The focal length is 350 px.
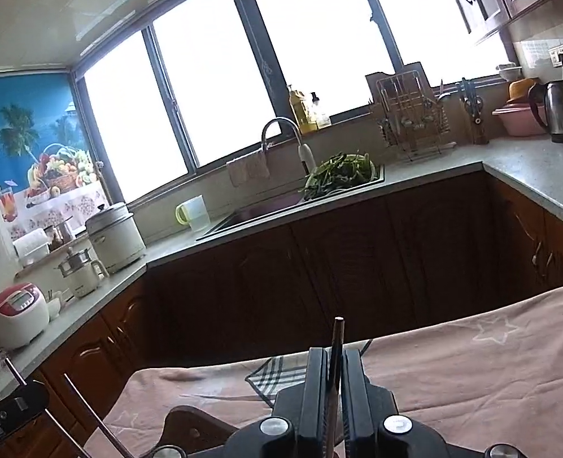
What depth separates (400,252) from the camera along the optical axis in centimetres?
117.9

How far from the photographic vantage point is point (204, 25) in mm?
1852

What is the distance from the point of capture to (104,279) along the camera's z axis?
1529mm

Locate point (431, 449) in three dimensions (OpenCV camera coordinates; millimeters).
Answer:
(32, 48, 60)

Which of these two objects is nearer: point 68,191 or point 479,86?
point 479,86

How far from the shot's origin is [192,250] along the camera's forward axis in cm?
140.9

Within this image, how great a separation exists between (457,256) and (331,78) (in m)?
1.17

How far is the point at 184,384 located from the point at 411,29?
188.7 centimetres

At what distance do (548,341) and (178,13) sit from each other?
2400 mm

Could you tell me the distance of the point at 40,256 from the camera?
4.948ft

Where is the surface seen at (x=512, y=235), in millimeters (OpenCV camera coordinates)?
(658, 4, 842)

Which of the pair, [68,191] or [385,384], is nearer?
[385,384]

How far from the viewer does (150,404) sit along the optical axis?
0.49 metres

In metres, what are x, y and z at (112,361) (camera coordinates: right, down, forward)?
(-0.668, 0.480, 1.154)

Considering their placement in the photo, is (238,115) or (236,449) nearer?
(236,449)

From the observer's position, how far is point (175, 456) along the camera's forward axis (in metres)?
0.06

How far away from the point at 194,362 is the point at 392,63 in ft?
6.01

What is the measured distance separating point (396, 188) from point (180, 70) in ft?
5.26

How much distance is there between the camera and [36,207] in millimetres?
1679

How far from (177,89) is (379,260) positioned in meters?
1.65

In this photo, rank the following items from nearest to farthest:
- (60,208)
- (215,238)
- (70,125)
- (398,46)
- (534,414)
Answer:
(534,414) < (215,238) < (398,46) < (60,208) < (70,125)

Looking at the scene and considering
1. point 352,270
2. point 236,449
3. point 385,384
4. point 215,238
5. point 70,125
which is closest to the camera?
point 236,449

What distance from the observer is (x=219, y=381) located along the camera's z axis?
49.3cm
